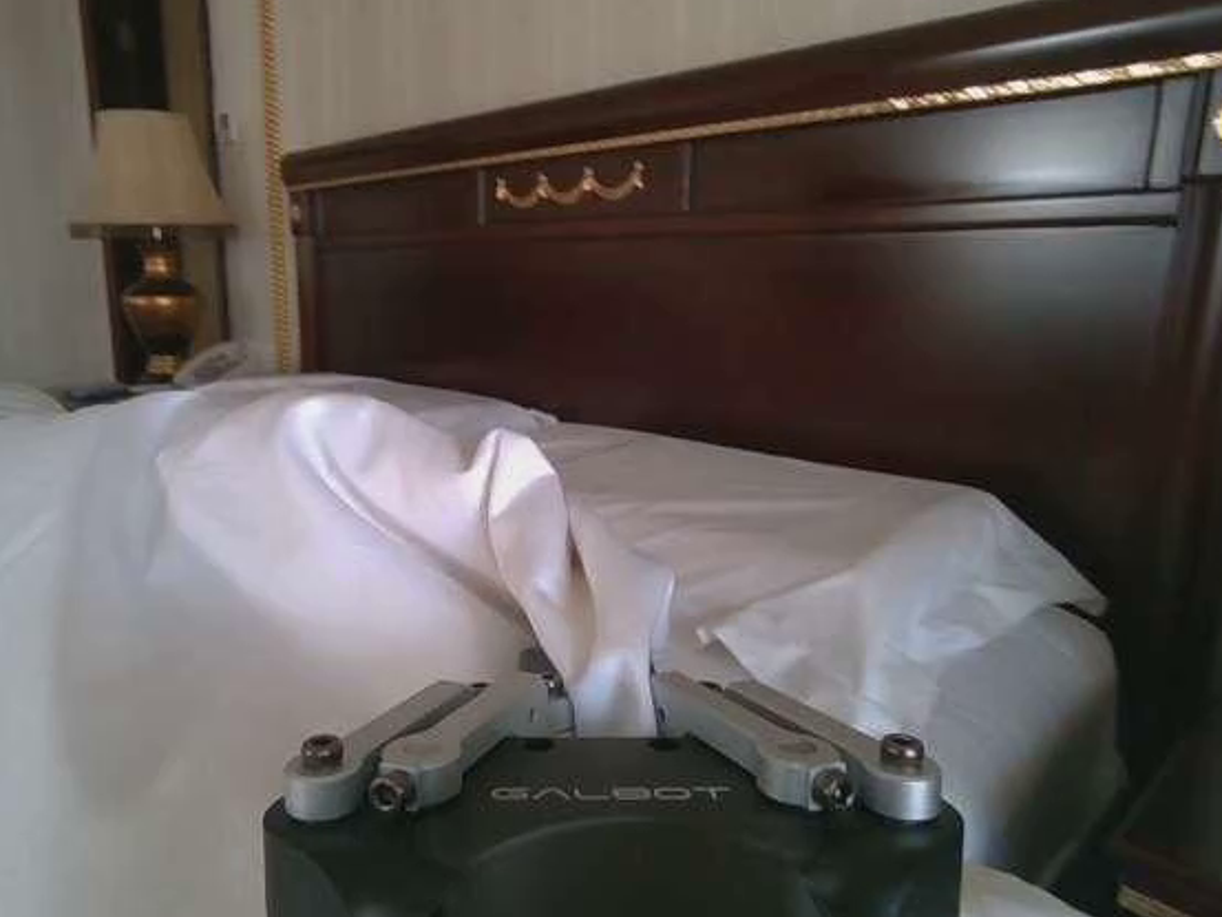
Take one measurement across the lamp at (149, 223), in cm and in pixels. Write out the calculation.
Physical size ≈ 59.6 cm
Edges: (99, 110), (195, 324)
Size in the image = √((195 − 99)² + (324 − 110)²) = 235 px
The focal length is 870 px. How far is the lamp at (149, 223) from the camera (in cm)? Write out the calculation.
Depth = focal length × physical size ÷ size in the image = 870 × 59.6 ÷ 235 = 220.6 cm
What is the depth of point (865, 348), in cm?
111.2
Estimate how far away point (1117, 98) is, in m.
0.868
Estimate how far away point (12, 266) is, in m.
3.255
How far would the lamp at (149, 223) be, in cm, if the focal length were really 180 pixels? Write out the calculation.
Depth = focal length × physical size ÷ size in the image = 180 × 59.6 ÷ 235 = 45.7 cm
